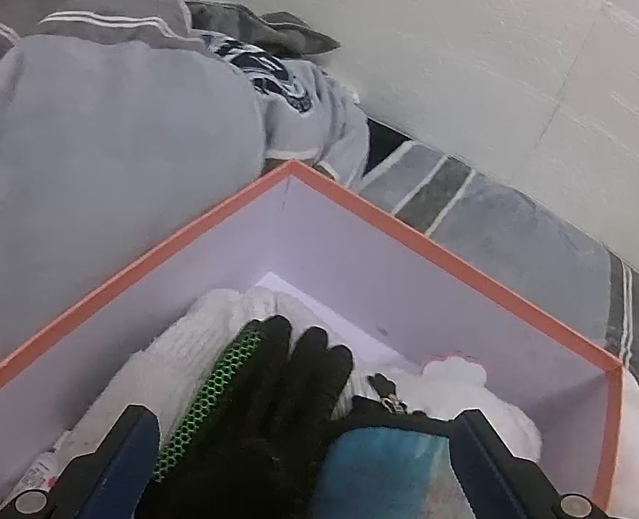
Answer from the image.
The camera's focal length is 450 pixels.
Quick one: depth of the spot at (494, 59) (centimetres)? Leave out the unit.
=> 59.6
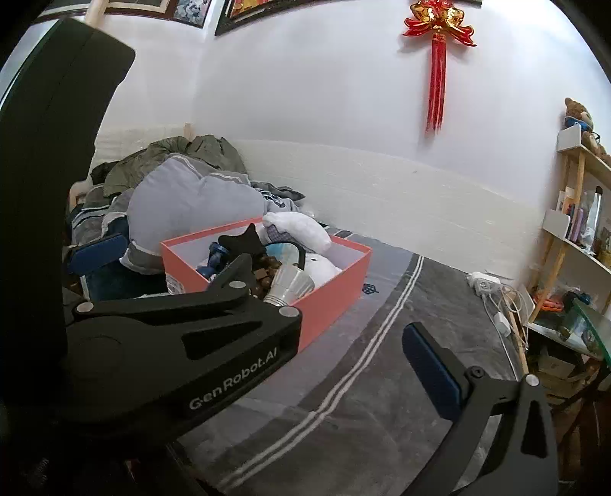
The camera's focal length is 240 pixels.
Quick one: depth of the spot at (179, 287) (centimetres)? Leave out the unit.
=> 38.9
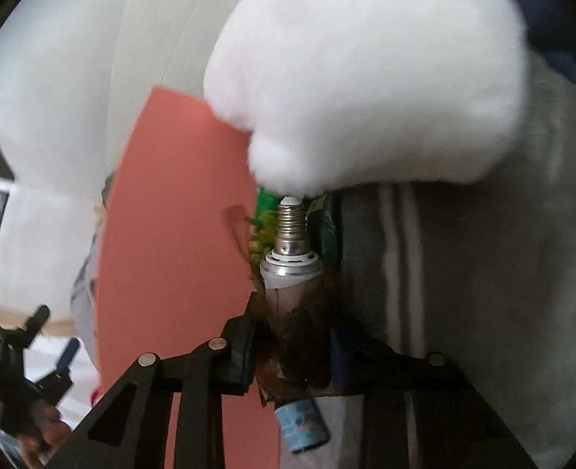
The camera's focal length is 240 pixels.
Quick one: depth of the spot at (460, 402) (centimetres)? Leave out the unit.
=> 4.0
